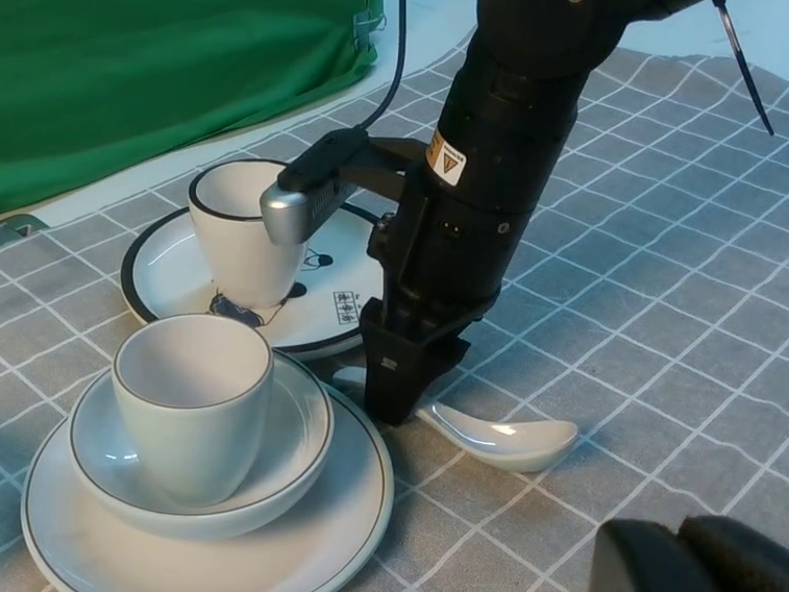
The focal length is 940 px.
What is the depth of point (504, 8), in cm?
38.0
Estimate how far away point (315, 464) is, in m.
0.433
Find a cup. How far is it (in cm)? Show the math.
Position in the image: (192, 366)
Opposite edges: (119, 410), (268, 410)
Span in pixels = 268 − 119 = 149 px
Actual span ≈ 6.6 cm
Depth = focal length × actual span / span in pixels = 940 × 6.6 / 149 = 41.6 cm
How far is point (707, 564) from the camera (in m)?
0.102
